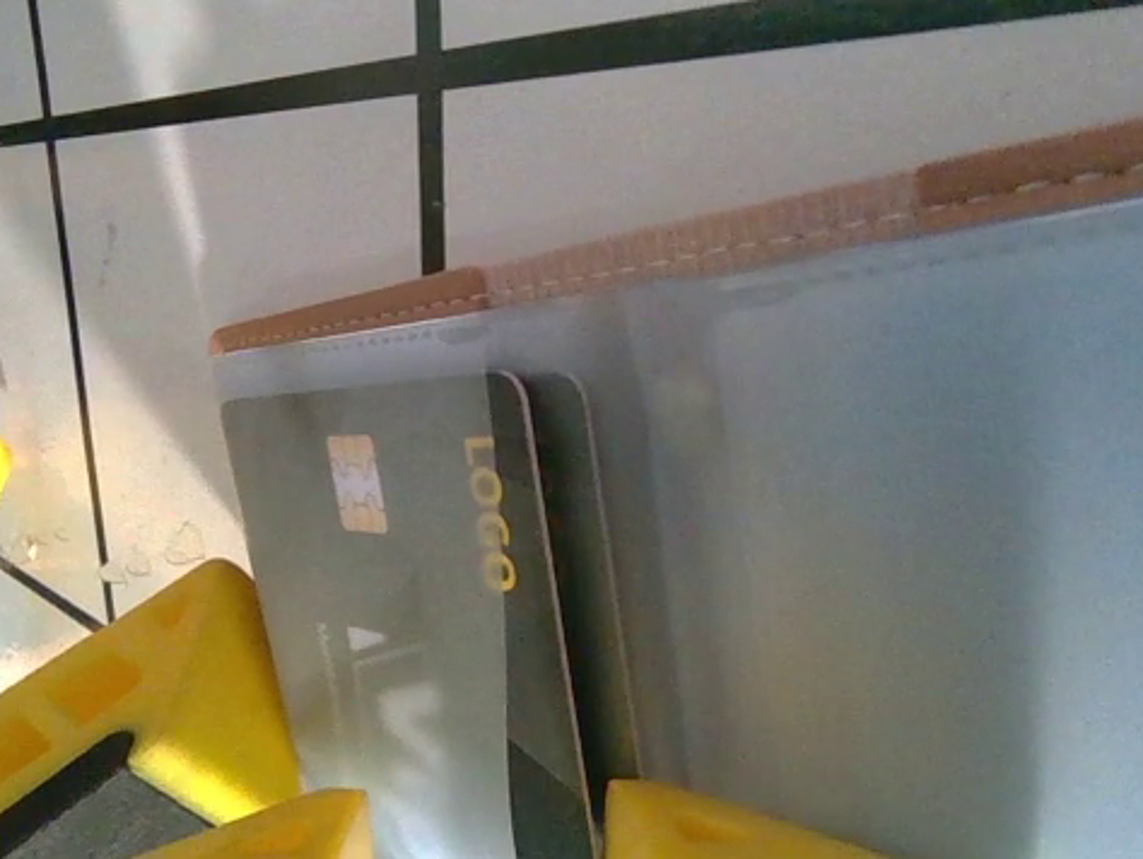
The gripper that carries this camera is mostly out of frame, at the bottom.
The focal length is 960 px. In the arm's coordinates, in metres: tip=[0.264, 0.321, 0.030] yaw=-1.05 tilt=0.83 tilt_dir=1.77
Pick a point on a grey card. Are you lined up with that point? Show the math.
Grey card: pixel (420, 645)
Going straight down, the gripper lands at: (528, 809)
Offset right in the picture ≈ -0.015 m
Offset up in the picture ≈ 0.014 m
Picture right, in the arm's axes = (cos(yaw), sin(yaw)) = (cos(-1.05), sin(-1.05)) = (0.498, -0.867)
Picture up, in the arm's axes = (-sin(yaw), cos(yaw)) = (0.867, 0.498)
Move = offset right × picture right + offset up × picture up = -0.015 × (0.498, -0.867) + 0.014 × (0.867, 0.498) = (0.005, 0.020) m
Goal = tip + move = (0.264, 0.321) + (0.005, 0.020) = (0.269, 0.341) m
Length of the move = √(0.005² + 0.020²) = 0.021 m
Lined up (within 0.02 m)? 0.021 ≥ 0.02, so no
